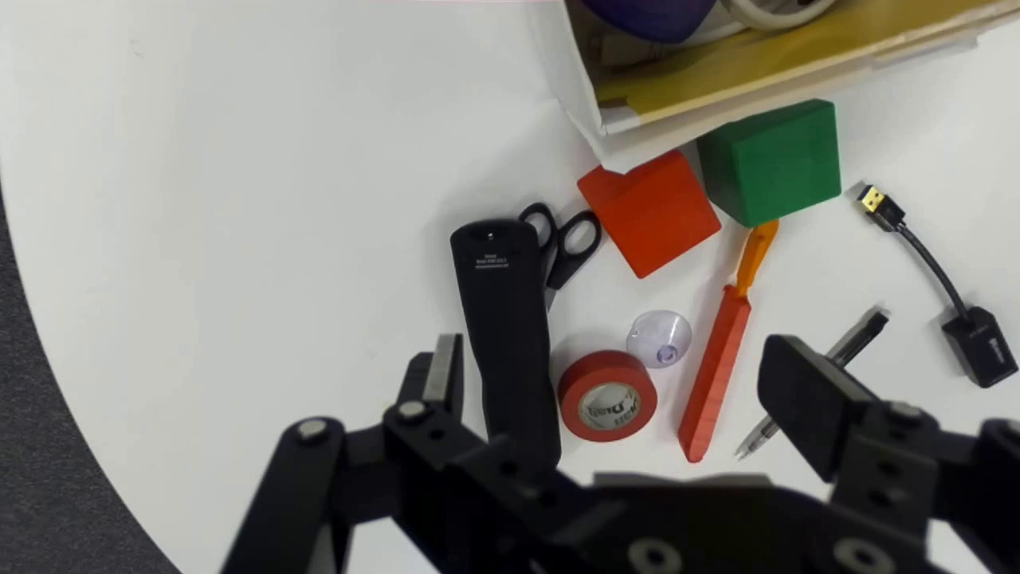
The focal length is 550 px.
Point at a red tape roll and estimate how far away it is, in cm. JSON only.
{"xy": [607, 370], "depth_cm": 35.6}
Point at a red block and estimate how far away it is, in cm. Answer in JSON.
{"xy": [654, 212], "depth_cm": 27.4}
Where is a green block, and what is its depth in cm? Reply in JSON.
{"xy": [785, 159], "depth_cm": 26.4}
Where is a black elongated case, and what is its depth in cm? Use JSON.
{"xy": [507, 320], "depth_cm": 32.0}
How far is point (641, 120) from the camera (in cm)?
20.3
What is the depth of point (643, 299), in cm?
35.4
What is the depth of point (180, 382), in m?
0.36
